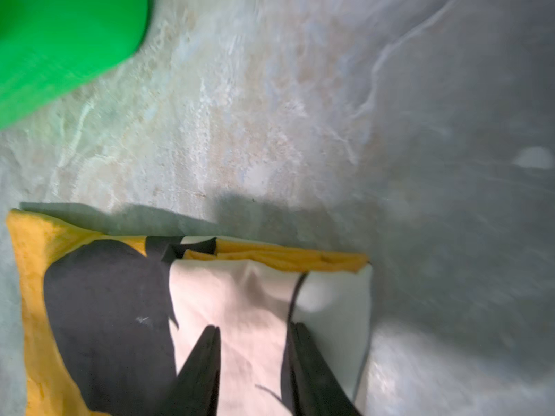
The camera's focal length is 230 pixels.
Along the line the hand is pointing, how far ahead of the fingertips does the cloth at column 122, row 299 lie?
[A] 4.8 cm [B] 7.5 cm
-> A
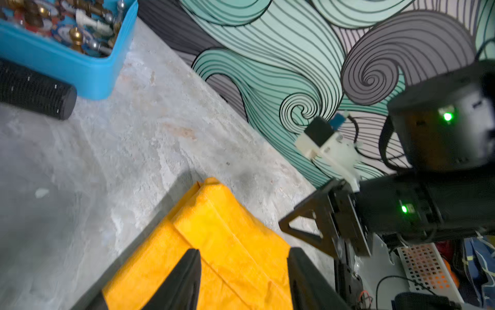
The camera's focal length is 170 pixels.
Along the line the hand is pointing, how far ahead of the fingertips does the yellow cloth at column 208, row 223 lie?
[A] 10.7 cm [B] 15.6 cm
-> A
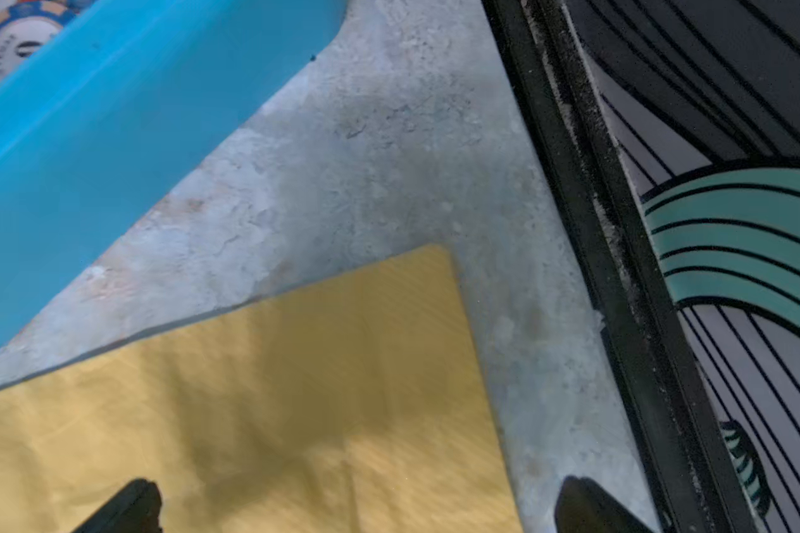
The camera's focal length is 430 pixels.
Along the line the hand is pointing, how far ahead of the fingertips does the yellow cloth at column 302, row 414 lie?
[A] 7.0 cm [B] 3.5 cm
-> B
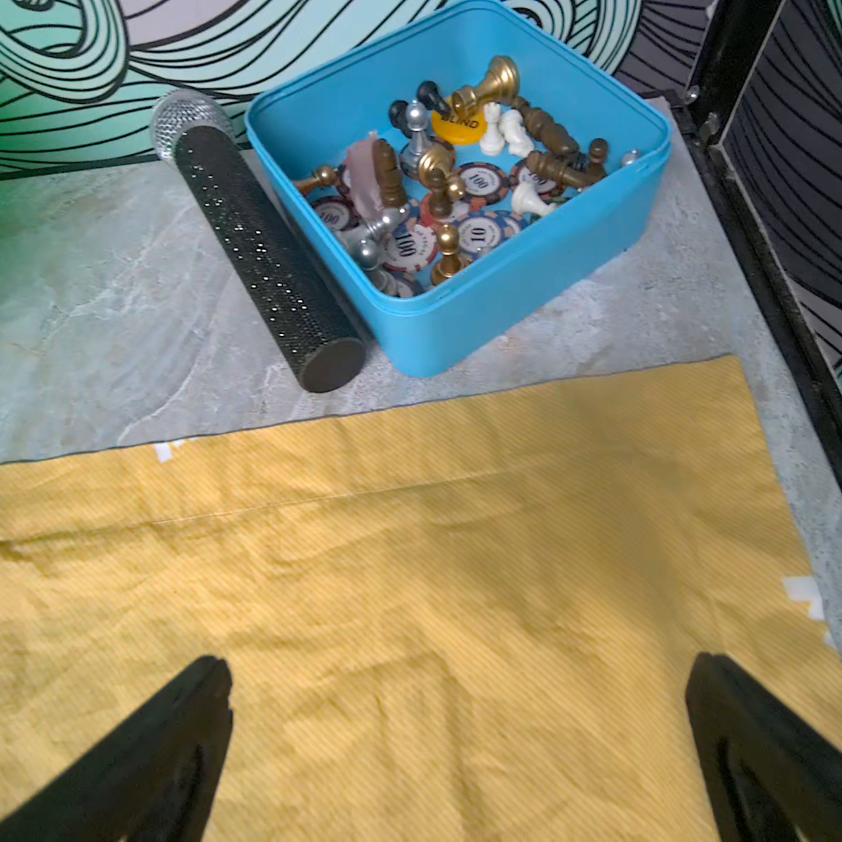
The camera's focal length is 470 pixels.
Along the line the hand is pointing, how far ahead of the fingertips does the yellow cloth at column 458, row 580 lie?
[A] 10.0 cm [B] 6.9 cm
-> A
